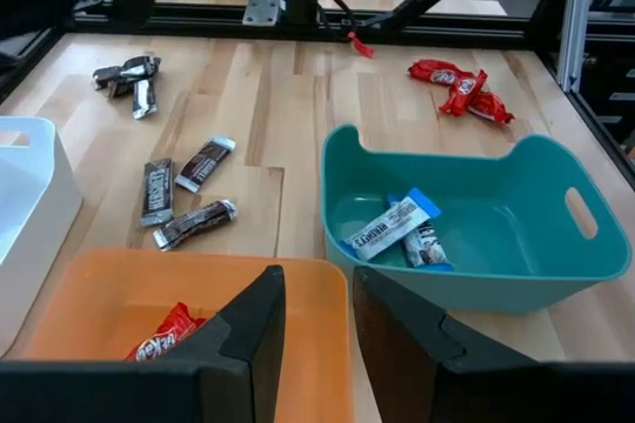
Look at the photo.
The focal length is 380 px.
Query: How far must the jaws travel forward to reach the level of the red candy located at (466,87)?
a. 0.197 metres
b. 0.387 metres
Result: b.
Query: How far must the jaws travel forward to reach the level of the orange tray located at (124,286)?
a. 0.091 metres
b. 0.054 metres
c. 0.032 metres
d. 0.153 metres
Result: d.
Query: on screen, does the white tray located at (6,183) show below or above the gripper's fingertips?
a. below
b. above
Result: b.
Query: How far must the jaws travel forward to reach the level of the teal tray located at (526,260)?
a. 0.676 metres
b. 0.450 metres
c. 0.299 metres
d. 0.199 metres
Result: d.
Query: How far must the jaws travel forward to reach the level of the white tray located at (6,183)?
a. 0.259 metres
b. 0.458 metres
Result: a.
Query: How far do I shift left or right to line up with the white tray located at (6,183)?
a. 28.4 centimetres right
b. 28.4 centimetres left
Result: b.
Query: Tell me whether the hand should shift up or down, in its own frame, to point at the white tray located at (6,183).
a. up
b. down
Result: b.
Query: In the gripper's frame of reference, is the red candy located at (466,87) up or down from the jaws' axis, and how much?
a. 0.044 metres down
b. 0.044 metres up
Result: b.
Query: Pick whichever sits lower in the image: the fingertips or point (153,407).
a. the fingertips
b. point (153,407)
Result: b.
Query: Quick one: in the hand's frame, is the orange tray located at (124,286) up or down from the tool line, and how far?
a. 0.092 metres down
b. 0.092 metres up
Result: a.
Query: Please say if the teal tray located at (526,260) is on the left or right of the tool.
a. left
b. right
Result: b.
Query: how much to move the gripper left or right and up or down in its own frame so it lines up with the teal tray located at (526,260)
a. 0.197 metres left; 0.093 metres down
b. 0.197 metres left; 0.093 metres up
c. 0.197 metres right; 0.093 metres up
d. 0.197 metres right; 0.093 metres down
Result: d.
